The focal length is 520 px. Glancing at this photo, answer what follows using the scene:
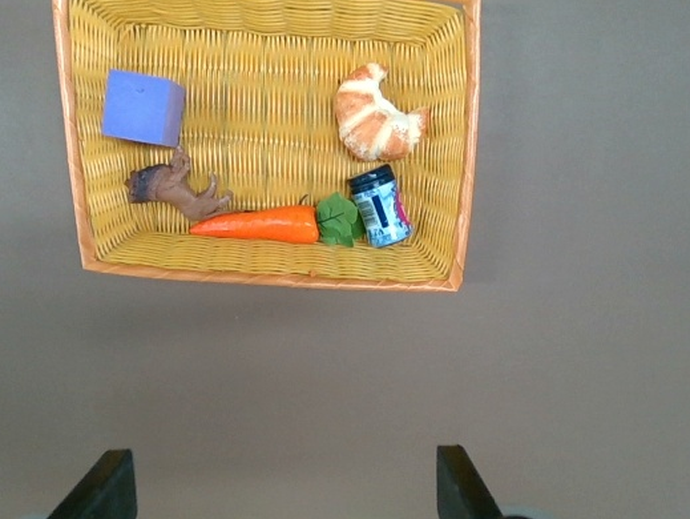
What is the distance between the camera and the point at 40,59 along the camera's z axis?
0.534 meters

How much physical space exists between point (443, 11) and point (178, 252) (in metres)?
0.356

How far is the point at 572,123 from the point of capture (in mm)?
563

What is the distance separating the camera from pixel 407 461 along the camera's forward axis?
0.642 m

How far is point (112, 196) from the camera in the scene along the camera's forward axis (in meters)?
0.536

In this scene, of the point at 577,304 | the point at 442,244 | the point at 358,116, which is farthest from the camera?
the point at 577,304

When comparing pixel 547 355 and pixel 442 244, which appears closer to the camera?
pixel 442 244

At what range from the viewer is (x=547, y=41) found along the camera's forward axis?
0.545 m

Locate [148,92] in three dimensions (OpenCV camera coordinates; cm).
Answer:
(-18.8, -15.9, 48.2)

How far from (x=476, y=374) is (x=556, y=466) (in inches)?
6.52

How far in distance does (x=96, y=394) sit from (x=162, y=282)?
169mm

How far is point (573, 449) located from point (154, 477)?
0.527 metres

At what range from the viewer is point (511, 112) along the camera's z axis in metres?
0.559

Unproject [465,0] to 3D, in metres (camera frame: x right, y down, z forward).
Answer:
(0.110, -0.236, 0.475)

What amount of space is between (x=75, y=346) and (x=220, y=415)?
193mm

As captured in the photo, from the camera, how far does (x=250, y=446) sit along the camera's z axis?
631mm

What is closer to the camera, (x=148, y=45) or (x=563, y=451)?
(x=148, y=45)

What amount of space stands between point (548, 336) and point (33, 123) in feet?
2.068

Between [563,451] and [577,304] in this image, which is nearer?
[577,304]

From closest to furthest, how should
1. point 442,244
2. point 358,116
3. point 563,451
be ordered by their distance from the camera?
point 358,116, point 442,244, point 563,451

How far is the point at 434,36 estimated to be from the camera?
519mm

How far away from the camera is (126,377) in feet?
1.995

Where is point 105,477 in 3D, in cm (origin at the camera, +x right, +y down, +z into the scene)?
(-6.1, 5.5, 12.7)
